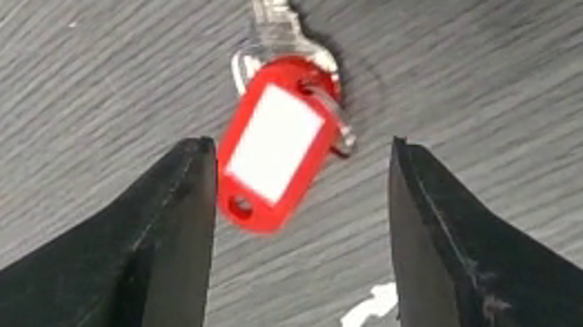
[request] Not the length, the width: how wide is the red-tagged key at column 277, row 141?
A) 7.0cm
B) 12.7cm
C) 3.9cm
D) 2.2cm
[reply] D) 2.2cm
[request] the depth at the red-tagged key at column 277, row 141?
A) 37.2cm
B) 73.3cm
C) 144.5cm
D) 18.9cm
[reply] D) 18.9cm
